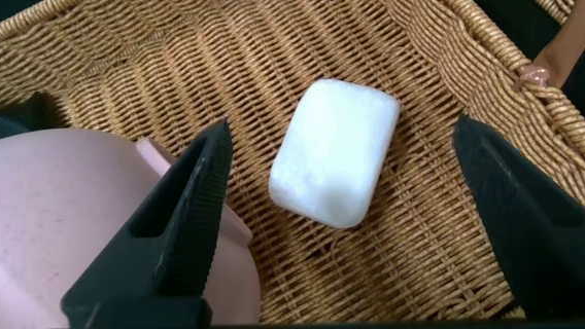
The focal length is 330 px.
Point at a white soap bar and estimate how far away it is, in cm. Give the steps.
Position in the image: (335, 145)
Opposite edges: (309, 217), (357, 85)
Size in pixels = sqrt((357 - 309)^2 + (217 - 85)^2) = 140 px
True size: about 8.0 cm
Depth = focal length * true size / size in pixels = 330 * 8.0 / 140 = 18.9 cm
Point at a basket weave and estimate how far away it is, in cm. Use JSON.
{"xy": [176, 44], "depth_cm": 26.7}
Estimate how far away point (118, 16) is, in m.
0.24
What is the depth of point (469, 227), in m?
0.19
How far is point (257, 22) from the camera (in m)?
0.26
